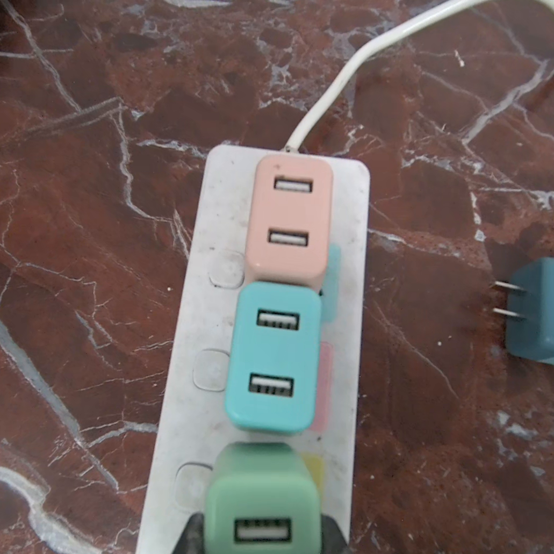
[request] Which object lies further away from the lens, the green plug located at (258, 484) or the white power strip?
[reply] The white power strip.
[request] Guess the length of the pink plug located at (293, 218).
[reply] 0.041 m.
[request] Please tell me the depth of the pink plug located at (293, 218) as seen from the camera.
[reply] 0.114 m.
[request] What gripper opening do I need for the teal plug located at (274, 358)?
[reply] 0.025 m.
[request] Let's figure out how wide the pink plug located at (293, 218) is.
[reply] 0.025 m.
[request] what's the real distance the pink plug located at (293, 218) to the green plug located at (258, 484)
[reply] 0.073 m.
